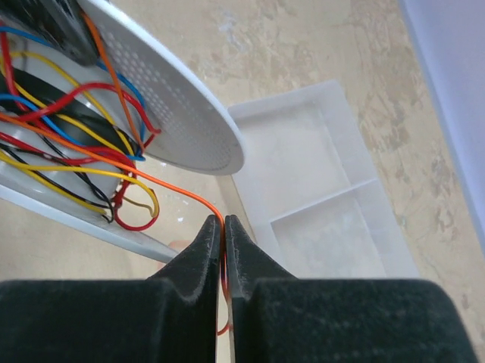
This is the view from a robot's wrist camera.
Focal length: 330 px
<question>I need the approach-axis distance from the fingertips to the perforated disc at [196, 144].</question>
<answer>approximately 1.8 inches</answer>
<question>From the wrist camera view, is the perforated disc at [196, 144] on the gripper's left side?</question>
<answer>yes</answer>
